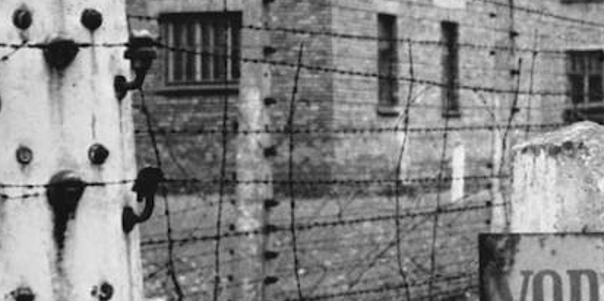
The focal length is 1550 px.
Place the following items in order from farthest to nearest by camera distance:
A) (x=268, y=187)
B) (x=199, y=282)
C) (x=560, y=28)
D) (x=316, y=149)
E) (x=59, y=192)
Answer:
(x=560, y=28) > (x=316, y=149) > (x=199, y=282) > (x=268, y=187) > (x=59, y=192)

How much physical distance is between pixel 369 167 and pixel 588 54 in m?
13.2

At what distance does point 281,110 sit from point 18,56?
54.6ft

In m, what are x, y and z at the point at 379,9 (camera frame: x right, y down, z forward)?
(1.11, -2.01, 22.14)

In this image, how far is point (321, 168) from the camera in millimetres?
20193

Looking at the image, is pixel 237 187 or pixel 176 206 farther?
pixel 176 206

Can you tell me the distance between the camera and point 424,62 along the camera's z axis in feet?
72.8

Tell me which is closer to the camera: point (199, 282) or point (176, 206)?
point (199, 282)

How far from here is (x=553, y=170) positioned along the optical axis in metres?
4.99

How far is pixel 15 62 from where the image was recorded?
13.3 feet

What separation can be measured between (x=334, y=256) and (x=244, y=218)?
214 inches

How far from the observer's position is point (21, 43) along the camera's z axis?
13.3 ft

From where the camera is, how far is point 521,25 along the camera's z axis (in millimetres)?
25474

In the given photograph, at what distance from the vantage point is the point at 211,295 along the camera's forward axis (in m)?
12.8

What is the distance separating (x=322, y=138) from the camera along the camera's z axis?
20.1 metres

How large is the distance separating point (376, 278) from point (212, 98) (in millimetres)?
6066

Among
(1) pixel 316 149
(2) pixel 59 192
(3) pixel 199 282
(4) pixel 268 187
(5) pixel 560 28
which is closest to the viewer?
(2) pixel 59 192

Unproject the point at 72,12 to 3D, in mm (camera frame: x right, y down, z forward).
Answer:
(-605, -364, 4127)

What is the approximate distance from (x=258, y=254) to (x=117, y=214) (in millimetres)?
6185

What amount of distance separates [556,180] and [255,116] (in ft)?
17.9

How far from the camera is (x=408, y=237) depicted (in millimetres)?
17813

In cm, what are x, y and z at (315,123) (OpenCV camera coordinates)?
(17, -36, 2053)

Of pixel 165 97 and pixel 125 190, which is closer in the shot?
pixel 125 190
